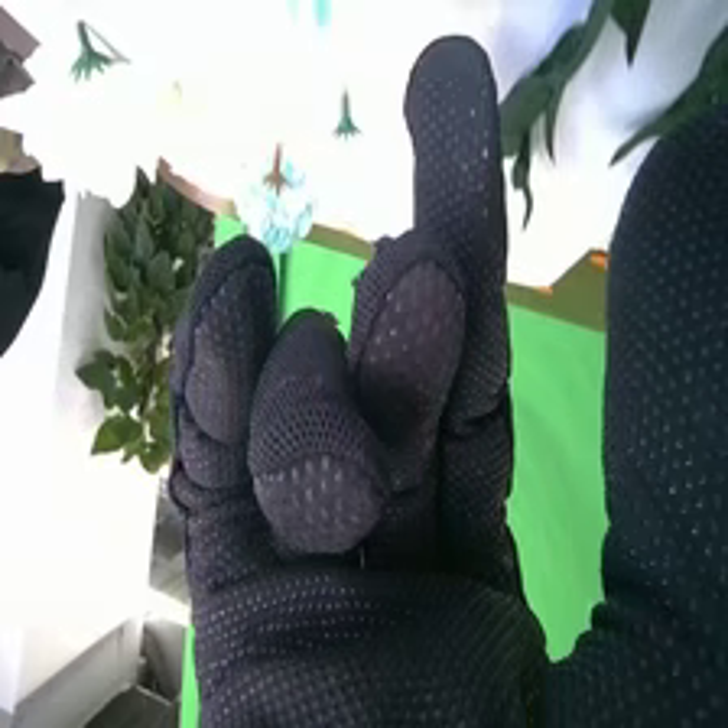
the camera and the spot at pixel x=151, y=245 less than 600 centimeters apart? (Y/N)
Y
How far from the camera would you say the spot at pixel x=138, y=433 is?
265.6 centimeters
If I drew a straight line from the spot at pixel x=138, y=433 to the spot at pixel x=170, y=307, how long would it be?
57.7 centimeters
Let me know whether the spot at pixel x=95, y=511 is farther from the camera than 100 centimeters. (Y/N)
Y
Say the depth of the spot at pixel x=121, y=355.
258.8 centimeters
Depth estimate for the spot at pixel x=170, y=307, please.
262.8 centimeters
